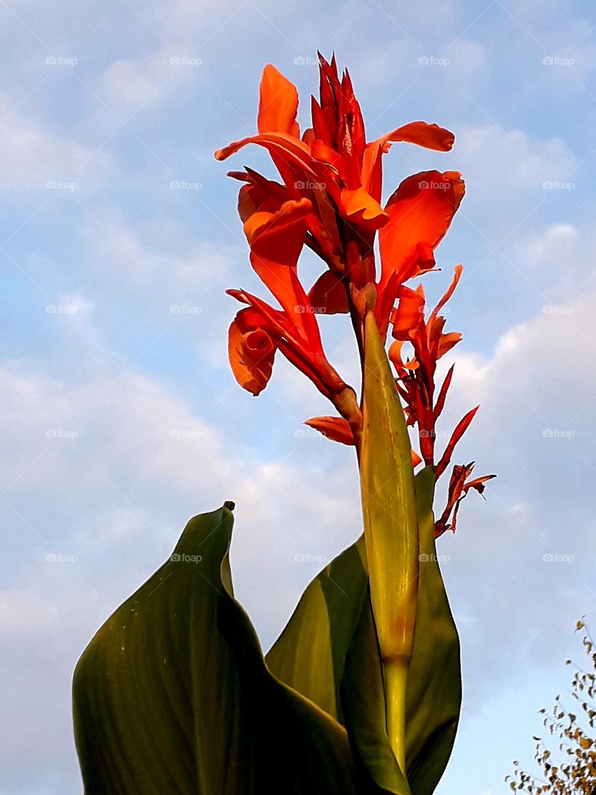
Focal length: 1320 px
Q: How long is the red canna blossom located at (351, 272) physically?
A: 11.0 in
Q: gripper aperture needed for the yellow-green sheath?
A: 1.0 in
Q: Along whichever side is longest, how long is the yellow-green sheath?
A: 9.2 in
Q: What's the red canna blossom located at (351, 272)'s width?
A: 5.0 in
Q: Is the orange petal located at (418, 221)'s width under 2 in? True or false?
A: True
